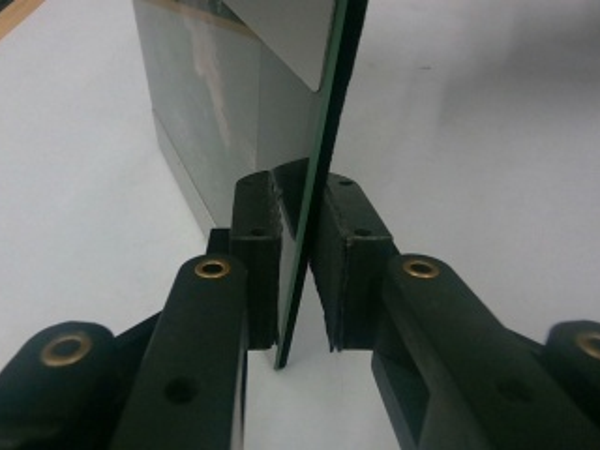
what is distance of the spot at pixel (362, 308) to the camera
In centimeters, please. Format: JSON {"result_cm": 9}
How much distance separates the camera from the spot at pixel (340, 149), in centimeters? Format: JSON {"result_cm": 23}
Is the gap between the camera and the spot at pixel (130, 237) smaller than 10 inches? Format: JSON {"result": true}
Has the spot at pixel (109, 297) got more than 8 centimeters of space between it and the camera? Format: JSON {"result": true}
